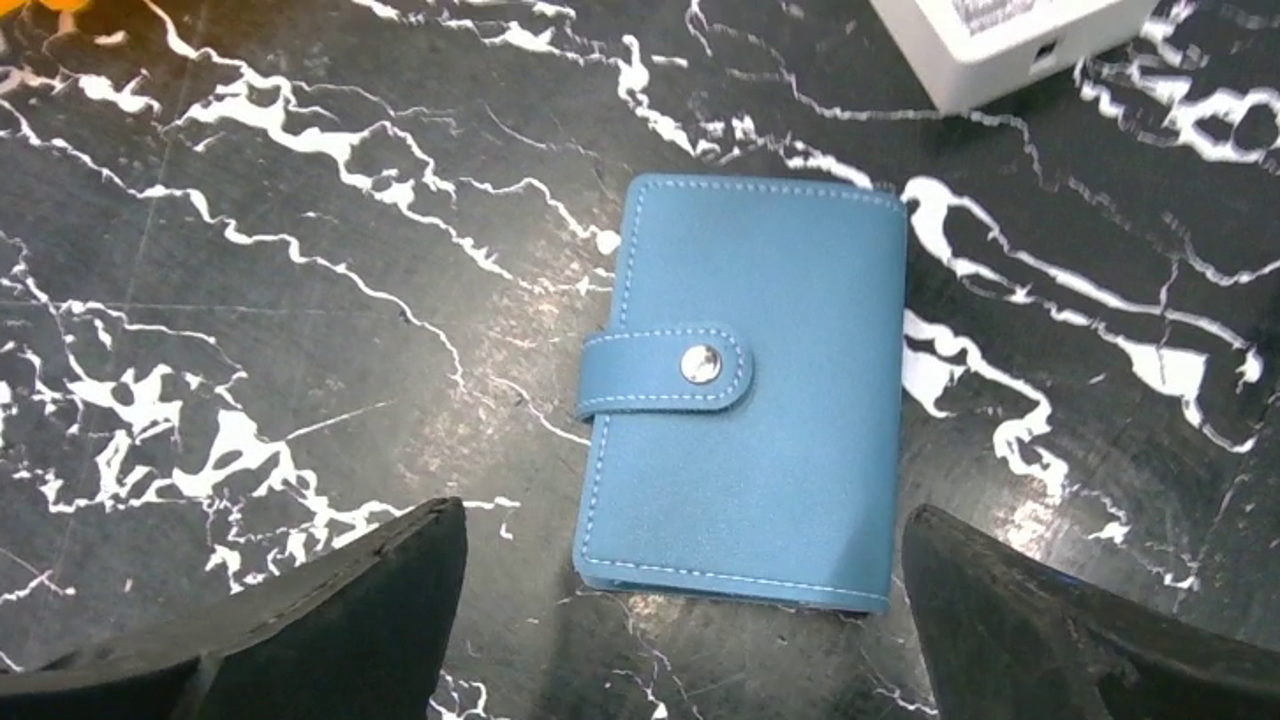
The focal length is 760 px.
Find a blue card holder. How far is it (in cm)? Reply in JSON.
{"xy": [742, 361], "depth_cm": 18.0}
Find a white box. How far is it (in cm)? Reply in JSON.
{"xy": [979, 44], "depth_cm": 20.1}
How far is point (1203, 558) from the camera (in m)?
0.184
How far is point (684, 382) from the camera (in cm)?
18.1
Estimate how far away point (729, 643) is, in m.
0.191
